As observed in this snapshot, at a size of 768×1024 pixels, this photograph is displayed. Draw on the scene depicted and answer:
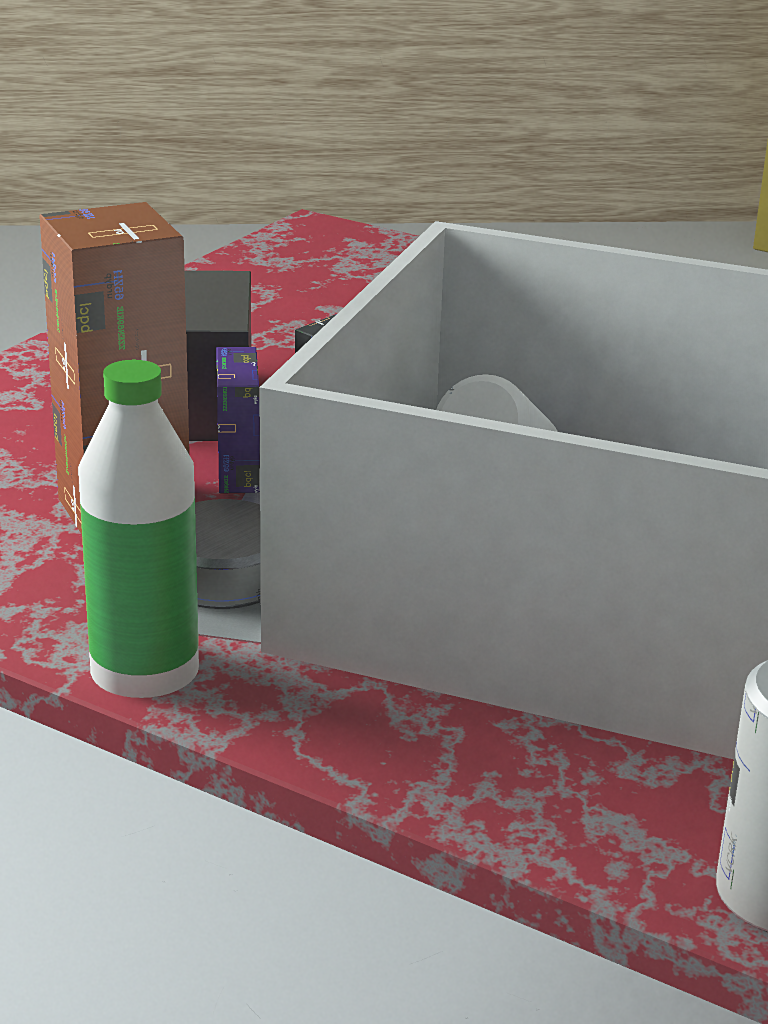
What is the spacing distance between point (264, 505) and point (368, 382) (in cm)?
14.6

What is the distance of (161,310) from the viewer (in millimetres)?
1080

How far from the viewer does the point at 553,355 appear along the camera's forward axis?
3.938ft

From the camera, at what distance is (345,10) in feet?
11.822

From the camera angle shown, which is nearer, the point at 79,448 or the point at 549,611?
the point at 549,611

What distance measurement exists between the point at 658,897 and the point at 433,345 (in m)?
0.483

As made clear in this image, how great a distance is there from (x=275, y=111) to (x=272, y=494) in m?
2.842

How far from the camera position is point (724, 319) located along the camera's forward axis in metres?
1.147

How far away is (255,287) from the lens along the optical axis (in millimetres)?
1546

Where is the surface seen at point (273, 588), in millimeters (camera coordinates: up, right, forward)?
(-44, -63, 1005)

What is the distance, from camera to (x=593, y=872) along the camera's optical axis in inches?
33.97

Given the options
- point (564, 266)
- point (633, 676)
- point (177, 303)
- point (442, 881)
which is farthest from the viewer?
point (564, 266)

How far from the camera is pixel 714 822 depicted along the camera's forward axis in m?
0.900

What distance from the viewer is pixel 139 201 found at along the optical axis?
3751 millimetres

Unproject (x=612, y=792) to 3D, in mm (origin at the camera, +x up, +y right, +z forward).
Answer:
(-147, 120, 920)

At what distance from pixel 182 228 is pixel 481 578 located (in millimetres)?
2923

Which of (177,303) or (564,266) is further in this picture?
(564,266)
